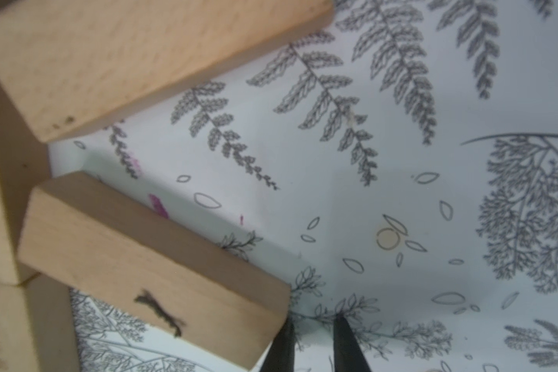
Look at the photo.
**Question:** Quick one: depth of the marked tan block at (95, 240)?
**Answer:** 7.1 cm

**Question:** What's the overall length of the marked tan block at (95, 240)?
**Answer:** 7.5 cm

